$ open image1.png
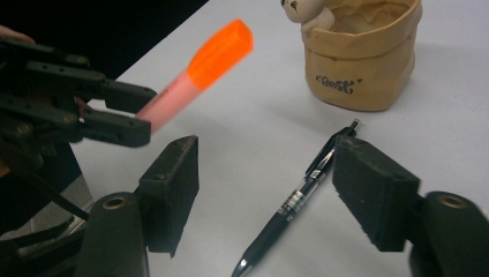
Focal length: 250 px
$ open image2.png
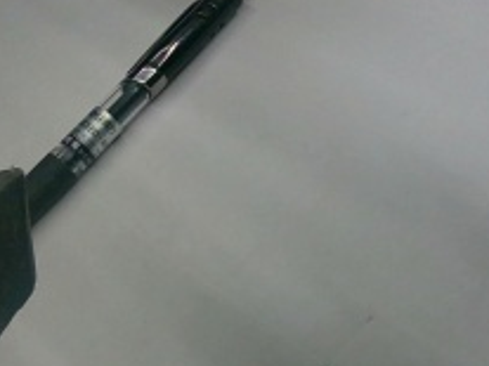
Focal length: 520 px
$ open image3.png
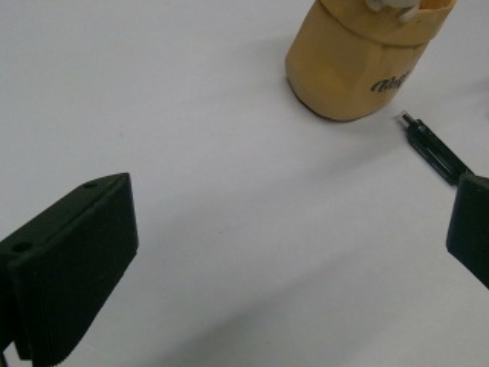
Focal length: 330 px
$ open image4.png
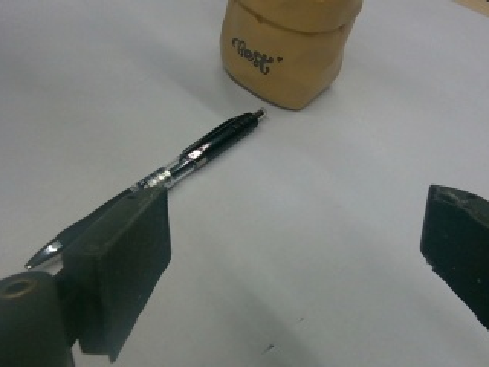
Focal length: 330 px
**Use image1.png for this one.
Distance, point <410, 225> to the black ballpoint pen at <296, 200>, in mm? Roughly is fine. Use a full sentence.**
As the crow flies, point <410, 225> to the black ballpoint pen at <296, 200> is 111 mm.

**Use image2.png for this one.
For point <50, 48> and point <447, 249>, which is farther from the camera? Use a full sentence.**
Measured from the camera, the farther of point <50, 48> and point <447, 249> is point <50, 48>.

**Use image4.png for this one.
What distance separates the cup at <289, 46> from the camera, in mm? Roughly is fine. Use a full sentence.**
The estimated depth of the cup at <289, 46> from the camera is 185 mm.

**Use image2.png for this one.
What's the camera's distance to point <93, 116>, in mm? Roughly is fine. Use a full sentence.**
Point <93, 116> has a depth from the camera of 162 mm.

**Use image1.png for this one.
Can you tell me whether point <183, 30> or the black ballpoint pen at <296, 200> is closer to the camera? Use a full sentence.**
Measured from the camera, the closer of point <183, 30> and the black ballpoint pen at <296, 200> is the black ballpoint pen at <296, 200>.

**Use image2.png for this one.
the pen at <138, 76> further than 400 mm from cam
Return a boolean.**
False

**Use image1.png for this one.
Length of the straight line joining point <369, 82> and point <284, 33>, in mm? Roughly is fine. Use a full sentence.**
From point <369, 82> to point <284, 33> it is 188 mm.

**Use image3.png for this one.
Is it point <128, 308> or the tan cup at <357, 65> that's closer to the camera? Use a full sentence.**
Comparing how far point <128, 308> and the tan cup at <357, 65> are from the camera, the nearer is point <128, 308>.

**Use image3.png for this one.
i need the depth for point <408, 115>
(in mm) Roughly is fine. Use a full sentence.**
Relative to the camera, point <408, 115> sits at a depth of 221 mm.

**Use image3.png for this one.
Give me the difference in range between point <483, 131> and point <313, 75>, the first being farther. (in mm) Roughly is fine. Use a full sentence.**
Seen from the camera, point <483, 131> lies further off than point <313, 75> by about 38 mm.

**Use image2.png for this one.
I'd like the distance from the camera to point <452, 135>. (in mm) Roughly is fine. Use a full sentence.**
The distance from the camera to point <452, 135> is 157 mm.

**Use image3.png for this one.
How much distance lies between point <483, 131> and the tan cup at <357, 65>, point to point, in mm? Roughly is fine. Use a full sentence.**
The tan cup at <357, 65> lies at a distance from point <483, 131> of about 135 mm.

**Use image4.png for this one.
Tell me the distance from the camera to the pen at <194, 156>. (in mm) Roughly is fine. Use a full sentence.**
Along the camera's viewing axis, the pen at <194, 156> is 187 mm out.

